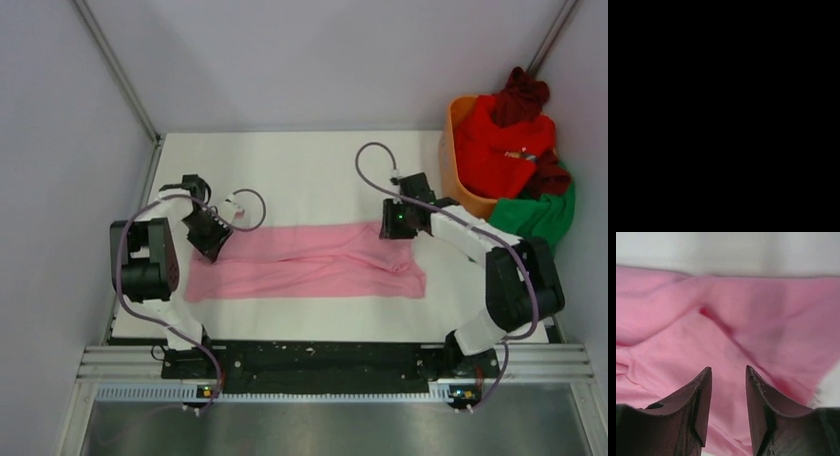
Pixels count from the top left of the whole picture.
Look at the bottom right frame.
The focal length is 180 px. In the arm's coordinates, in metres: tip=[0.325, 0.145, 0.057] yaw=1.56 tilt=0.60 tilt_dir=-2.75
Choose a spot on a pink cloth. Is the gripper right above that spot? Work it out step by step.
Pink cloth: pixel (738, 339)
Where the gripper would land: (739, 353)
Offset right in the picture ≈ -0.001 m
Offset up in the picture ≈ 0.014 m
Picture right, in the arm's axes = (cos(yaw), sin(yaw)) = (cos(1.56), sin(1.56)) = (0.011, 1.000)
Picture up, in the arm's axes = (-sin(yaw), cos(yaw)) = (-1.000, 0.011)
Move = offset right × picture right + offset up × picture up = -0.001 × (0.011, 1.000) + 0.014 × (-1.000, 0.011) = (-0.014, -0.001) m
Goal = tip + move = (0.325, 0.145) + (-0.014, -0.001) = (0.311, 0.144) m
Length of the move = √((-0.014)² + (-0.001)²) = 0.014 m
Lined up (within 0.02 m)? 0.014 < 0.02, so yes
